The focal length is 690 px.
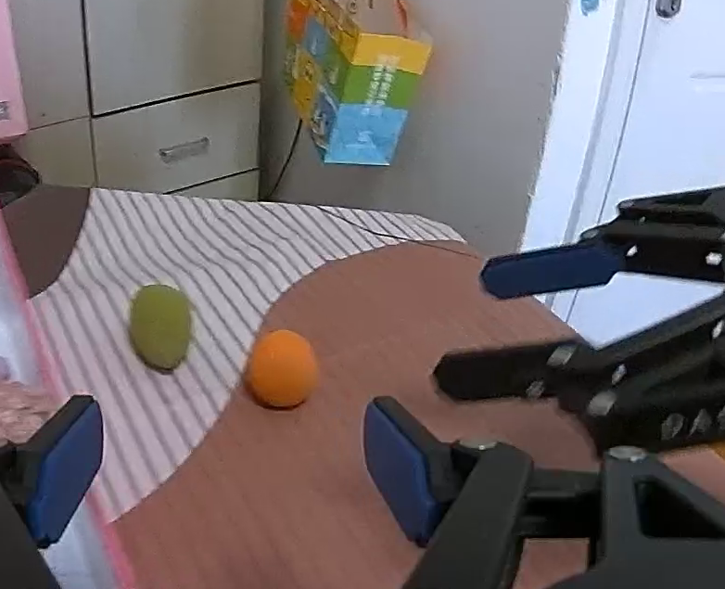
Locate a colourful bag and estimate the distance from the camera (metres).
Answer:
(354, 84), 0.851 metres

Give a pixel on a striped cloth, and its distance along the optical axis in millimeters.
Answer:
[219,252], 526 millimeters

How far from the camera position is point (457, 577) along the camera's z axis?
71 millimetres

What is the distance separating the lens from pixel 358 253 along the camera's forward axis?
1.779 ft

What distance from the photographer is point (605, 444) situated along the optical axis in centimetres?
18.0

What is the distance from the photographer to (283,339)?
39.0 cm

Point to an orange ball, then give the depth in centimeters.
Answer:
(281,370), 38.1 centimeters

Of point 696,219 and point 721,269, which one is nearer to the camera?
point 721,269

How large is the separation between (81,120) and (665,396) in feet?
3.557

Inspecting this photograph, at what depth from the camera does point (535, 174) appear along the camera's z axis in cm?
80.9

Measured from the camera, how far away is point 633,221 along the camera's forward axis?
260mm

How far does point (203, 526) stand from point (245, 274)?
0.218m

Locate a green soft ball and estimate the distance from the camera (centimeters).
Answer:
(160, 326), 39.3 centimeters

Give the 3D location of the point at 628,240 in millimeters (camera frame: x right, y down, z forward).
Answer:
(101, -19, 248)

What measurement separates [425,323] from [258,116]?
93.2 cm

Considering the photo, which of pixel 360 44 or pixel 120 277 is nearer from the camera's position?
pixel 120 277

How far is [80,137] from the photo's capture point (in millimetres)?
1066

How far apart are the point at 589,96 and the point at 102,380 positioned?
2.114ft

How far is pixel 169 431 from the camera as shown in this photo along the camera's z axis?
1.204 feet

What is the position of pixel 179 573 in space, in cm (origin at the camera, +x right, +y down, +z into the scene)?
(-8.0, 13.1, 29.6)

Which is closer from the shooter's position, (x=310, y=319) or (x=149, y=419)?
(x=149, y=419)
